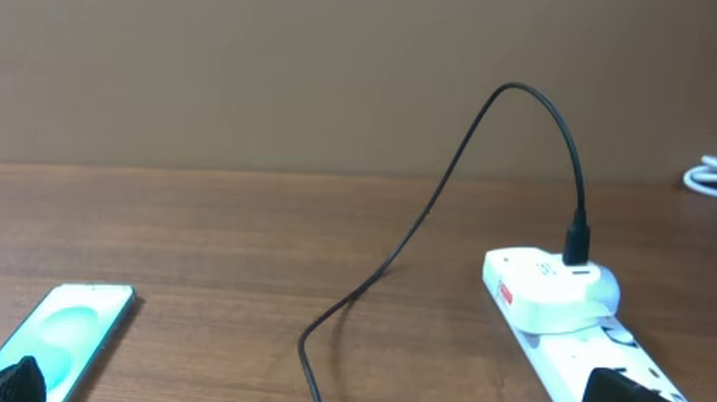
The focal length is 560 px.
Out of the point at [585, 236] and the point at [183, 179], which one is the farther away?
A: the point at [585, 236]
B: the point at [183, 179]
B
the depth at the point at [177, 24]?
A: 133.7 centimeters
B: 201.7 centimeters
C: 58.8 centimeters
D: 88.6 centimeters
C
Estimate the camera's range to the point at [528, 124].
A: 274.7 centimeters
B: 130.7 centimeters
C: 62.2 centimeters
D: 29.6 centimeters
C
Report the depth value at the point at [224, 6].
A: 28.7 centimeters
B: 57.8 centimeters
B
Give the depth of the point at [704, 124] relative to the camera.
A: 116.2 centimeters
B: 61.5 centimeters
B
If I drew a straight line from the point at [528, 124] to the point at [210, 114], how long would it be?
A: 24.0 centimeters
B: 35.6 centimeters
B
